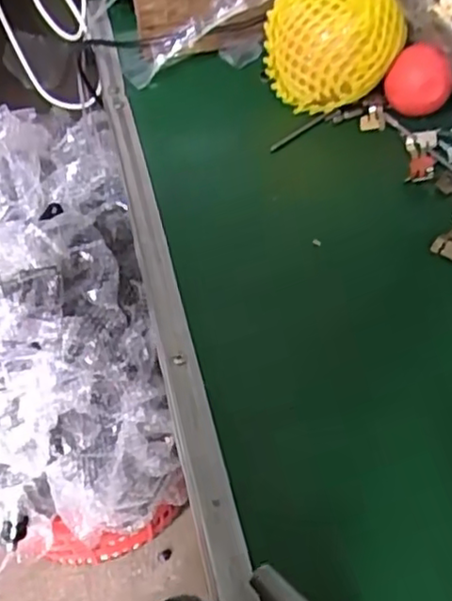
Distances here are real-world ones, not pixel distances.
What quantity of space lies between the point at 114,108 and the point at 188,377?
258mm

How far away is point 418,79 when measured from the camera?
50.3 cm

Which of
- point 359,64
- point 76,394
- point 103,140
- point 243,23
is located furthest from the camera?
point 103,140

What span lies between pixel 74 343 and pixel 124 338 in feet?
0.216

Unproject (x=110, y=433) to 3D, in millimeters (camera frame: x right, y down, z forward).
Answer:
(-131, 151, 732)

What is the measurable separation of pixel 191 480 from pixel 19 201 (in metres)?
0.510

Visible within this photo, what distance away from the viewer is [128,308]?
2.518ft

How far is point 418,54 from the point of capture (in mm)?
507

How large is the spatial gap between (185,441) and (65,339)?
0.374 m

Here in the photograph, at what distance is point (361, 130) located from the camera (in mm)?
529

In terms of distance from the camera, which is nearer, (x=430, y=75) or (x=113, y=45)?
(x=430, y=75)

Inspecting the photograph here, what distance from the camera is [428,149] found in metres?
0.503

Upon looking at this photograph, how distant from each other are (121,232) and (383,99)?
38.4cm

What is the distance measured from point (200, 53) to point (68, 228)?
9.53 inches

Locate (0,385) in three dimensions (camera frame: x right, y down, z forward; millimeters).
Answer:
(-234, 88, 670)

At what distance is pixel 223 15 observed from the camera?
1.807ft

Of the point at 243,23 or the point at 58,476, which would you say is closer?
the point at 243,23

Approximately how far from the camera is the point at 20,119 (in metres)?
0.881

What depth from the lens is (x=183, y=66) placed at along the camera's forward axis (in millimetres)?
579

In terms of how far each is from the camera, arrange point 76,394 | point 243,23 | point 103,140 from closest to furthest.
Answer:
point 243,23
point 76,394
point 103,140

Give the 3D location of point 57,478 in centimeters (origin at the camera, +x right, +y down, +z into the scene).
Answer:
(-18.9, 20.0, 71.8)

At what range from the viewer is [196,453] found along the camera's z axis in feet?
1.122

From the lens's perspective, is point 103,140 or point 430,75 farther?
point 103,140
